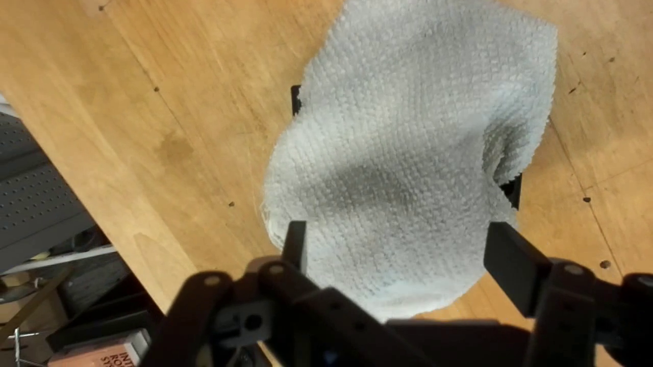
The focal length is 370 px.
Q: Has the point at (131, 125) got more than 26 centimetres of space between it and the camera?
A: yes
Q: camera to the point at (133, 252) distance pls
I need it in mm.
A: 422 millimetres
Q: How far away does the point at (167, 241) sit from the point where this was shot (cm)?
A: 41.3 centimetres
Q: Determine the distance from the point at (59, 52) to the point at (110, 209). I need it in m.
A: 0.165 metres
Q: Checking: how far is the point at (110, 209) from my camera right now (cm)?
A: 41.1 centimetres
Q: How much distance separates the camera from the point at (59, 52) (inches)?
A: 14.6 inches
